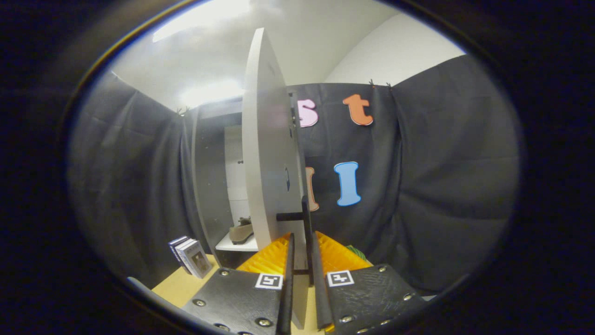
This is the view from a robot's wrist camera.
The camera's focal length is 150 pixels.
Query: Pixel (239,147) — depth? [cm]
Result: Around 74.7 centimeters.
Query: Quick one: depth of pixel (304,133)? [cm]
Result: Its depth is about 89.9 centimeters.
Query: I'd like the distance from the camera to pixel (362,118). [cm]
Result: 86.9 centimeters.
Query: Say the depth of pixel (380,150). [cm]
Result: It's 86.0 centimeters away.
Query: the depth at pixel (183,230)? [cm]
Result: Maybe 81.6 centimeters.
